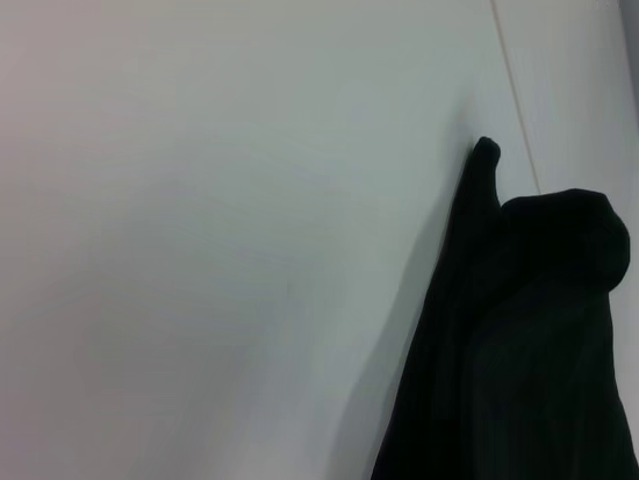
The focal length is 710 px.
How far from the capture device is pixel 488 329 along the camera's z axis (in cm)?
28.1

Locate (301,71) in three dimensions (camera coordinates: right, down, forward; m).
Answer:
(-0.005, -0.046, 0.193)

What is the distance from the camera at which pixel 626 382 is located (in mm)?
683

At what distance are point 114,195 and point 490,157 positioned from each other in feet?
0.745

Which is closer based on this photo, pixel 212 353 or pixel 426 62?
pixel 212 353

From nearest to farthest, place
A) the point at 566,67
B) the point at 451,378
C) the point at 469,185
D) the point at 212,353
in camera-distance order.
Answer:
the point at 212,353
the point at 451,378
the point at 469,185
the point at 566,67

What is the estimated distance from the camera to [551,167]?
47.1 cm

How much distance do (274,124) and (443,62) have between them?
0.470ft

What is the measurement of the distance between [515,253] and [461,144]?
0.053 metres

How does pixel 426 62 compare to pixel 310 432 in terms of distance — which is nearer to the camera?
pixel 310 432

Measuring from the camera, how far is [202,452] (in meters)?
0.143

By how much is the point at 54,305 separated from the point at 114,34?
0.170ft

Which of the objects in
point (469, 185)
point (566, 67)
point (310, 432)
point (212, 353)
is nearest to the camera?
point (212, 353)

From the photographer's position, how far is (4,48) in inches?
4.38

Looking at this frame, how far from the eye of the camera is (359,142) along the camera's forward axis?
0.222 m

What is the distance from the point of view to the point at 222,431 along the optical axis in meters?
0.150

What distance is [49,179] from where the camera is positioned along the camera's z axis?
0.382 feet

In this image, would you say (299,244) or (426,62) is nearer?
(299,244)

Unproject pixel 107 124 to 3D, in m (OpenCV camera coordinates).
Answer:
(-0.038, -0.021, 0.129)

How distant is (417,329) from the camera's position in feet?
0.830

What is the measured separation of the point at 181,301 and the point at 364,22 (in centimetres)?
13.0

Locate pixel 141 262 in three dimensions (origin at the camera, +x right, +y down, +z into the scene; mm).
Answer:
(-33, 4, 133)

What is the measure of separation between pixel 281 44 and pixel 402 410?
0.401 feet
